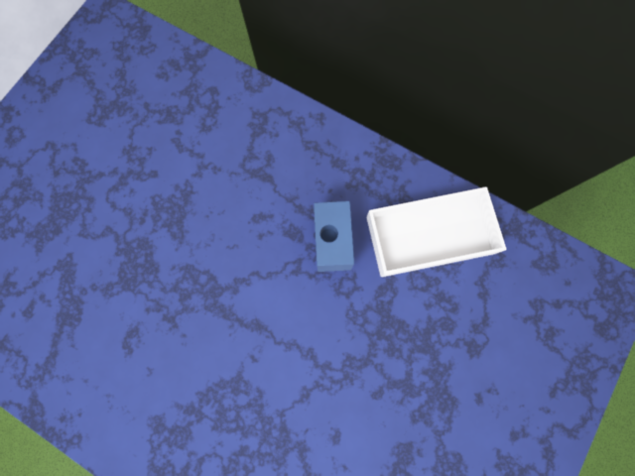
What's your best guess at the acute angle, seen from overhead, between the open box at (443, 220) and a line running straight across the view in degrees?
11
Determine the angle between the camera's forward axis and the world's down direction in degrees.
12
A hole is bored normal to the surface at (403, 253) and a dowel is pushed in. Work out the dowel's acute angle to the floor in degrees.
90
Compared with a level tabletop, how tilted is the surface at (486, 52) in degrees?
90
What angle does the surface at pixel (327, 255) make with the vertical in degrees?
90
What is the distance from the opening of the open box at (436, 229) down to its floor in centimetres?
3.1
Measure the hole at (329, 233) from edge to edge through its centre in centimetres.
2.3
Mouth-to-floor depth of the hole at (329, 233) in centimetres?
2.2
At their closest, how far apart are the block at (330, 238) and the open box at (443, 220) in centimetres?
2.8
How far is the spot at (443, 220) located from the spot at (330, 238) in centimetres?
16.9
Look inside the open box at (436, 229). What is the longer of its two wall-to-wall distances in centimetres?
15.8
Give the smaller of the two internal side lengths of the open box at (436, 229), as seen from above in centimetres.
8.2
